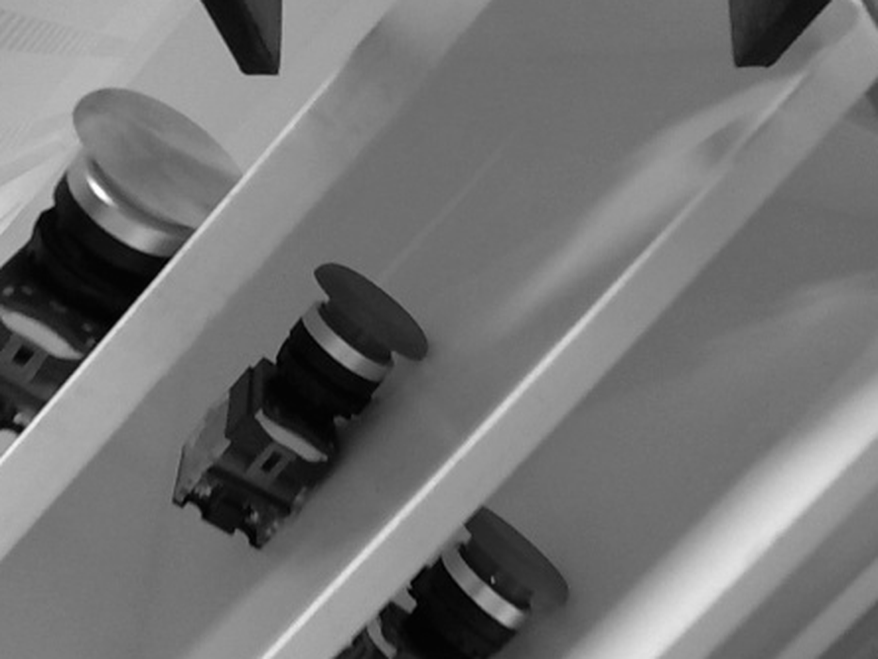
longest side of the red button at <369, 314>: 34 millimetres.
